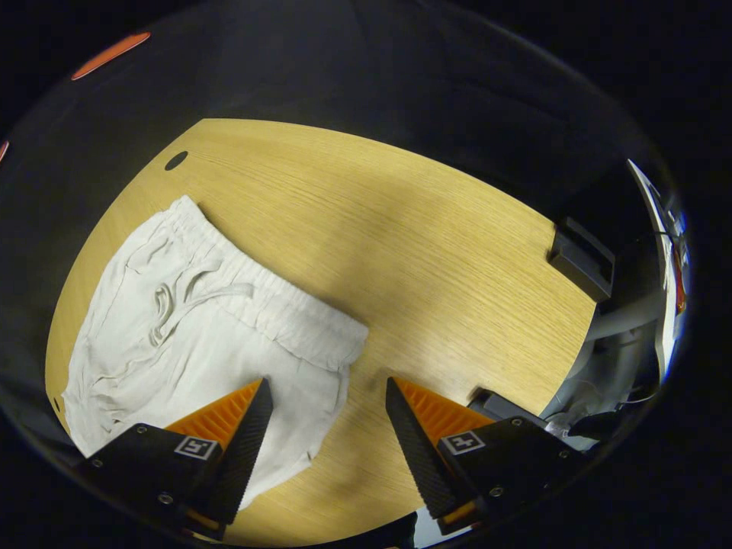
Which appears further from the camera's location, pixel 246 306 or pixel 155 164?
pixel 155 164

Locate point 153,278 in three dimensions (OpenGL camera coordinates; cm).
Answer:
(-23.3, -0.4, -19.5)

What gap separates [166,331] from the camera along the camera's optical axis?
0.17m

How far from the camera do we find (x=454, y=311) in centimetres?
17.6

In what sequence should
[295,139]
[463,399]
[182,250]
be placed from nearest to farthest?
1. [463,399]
2. [182,250]
3. [295,139]

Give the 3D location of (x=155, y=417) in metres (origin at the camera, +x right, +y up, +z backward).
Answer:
(-0.201, -0.166, -0.131)

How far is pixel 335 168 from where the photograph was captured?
23.8 cm

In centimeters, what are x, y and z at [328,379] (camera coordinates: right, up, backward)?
(-2.4, -8.3, -15.4)

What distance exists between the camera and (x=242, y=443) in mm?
76

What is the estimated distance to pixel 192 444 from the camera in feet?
0.17

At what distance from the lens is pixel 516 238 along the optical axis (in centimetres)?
19.7

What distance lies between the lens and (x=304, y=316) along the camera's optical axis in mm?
166

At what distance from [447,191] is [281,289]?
0.603 ft

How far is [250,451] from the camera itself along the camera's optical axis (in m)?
0.08

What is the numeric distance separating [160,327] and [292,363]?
153 mm

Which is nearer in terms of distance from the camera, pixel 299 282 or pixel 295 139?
pixel 299 282

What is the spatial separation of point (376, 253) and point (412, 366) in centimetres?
10.3

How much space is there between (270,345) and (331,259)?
0.09 m

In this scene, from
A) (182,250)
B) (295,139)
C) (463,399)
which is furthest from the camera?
(295,139)

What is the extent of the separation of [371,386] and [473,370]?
78 millimetres

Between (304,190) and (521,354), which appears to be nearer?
(521,354)

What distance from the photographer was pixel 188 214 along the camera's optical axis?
0.21 m

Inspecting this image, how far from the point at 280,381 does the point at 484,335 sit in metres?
0.16
